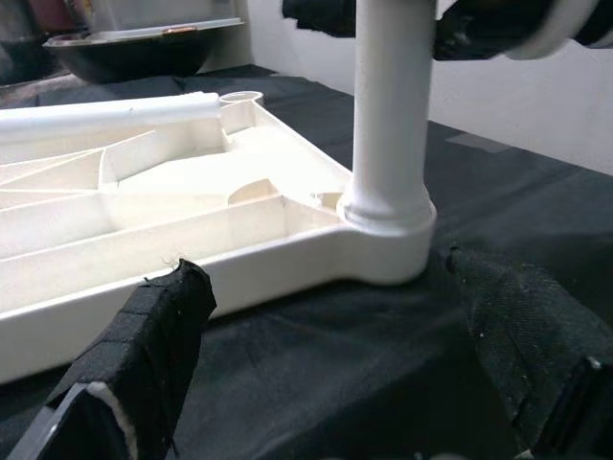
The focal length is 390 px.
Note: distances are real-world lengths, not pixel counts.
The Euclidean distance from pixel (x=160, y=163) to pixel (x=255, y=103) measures 5.7 inches.
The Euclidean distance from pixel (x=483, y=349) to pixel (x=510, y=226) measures 8.9 inches.
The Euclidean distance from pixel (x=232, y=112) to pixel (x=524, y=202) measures 12.6 inches.
